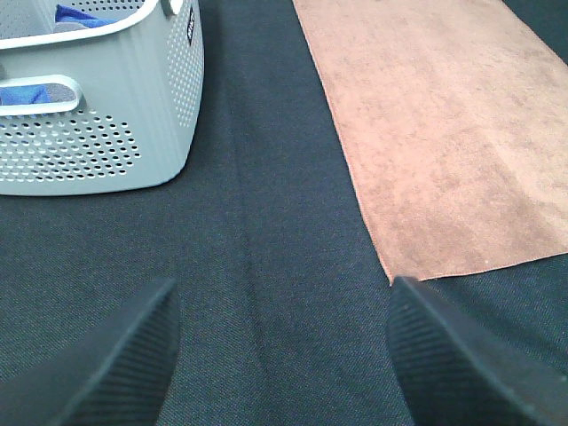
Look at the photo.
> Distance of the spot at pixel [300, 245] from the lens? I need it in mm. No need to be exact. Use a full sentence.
The spot at pixel [300, 245] is at a depth of 421 millimetres.
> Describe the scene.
A light grey perforated plastic basket with blue fabric inside sits at the upper left on a dark cloth surface. To the right, a peach-colored cloth is laid out flat. Two blurry dark shapes show at the bottom edge, likely the gripper's fingers.
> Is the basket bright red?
No, the basket is a light grey color.
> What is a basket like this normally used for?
Holding laundry or household items
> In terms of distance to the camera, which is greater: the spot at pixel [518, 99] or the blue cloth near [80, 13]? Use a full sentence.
Seen from the camera, of the spot at pixel [518, 99] and the blue cloth near [80, 13] the further one is the blue cloth near [80, 13].
